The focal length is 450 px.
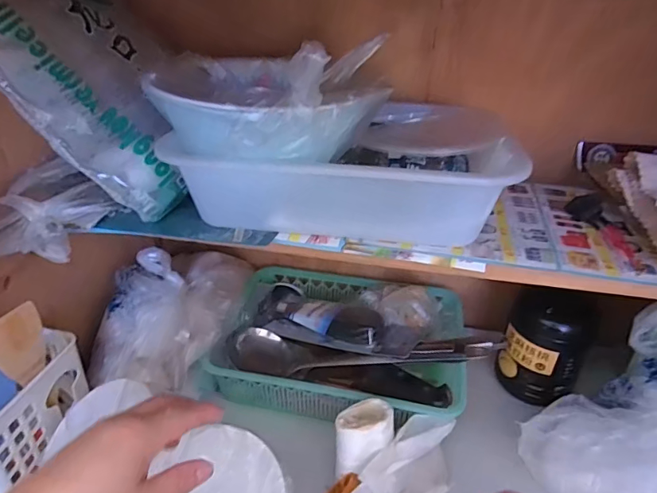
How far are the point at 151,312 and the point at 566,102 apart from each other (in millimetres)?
585

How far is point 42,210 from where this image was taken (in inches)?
17.15

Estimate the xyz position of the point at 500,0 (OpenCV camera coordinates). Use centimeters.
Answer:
(19.6, -28.0, 51.3)

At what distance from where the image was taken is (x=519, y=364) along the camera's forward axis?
0.58m

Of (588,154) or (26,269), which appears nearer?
(26,269)

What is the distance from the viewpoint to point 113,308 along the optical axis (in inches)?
23.36

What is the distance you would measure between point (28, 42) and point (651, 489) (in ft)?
2.23

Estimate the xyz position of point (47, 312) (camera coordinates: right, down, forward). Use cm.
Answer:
(-34.7, 8.2, 55.6)

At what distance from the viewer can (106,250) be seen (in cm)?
63.8

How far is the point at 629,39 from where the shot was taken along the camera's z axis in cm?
51.1

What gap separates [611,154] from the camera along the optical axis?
1.864ft

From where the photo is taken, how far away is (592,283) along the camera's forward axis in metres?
0.39

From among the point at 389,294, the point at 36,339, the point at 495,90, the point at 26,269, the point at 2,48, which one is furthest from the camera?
the point at 389,294

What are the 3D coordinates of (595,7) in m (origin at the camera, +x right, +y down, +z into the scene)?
(0.294, -0.264, 0.497)

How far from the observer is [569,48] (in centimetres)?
52.4

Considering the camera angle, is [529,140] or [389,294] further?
[389,294]

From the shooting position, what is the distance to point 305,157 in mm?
380

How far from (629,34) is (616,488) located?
1.574ft

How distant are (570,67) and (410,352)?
39.2cm

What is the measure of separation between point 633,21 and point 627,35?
1.5 centimetres

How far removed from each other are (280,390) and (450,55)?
46.2 centimetres

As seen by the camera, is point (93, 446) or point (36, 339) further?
point (36, 339)

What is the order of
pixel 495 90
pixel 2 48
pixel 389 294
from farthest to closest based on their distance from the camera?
pixel 389 294 → pixel 495 90 → pixel 2 48
